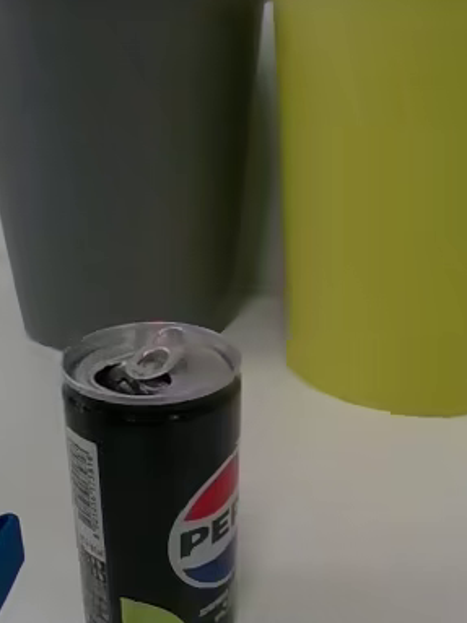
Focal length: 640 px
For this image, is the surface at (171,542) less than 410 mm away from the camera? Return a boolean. True
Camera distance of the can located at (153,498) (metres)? Around 0.173 m.
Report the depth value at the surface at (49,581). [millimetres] Somewhere near 241 mm.
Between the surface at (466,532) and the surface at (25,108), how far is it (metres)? Straight line: 0.323 m.
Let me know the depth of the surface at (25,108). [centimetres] 37.3 cm, roughly.
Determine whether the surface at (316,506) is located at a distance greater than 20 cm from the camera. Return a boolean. True
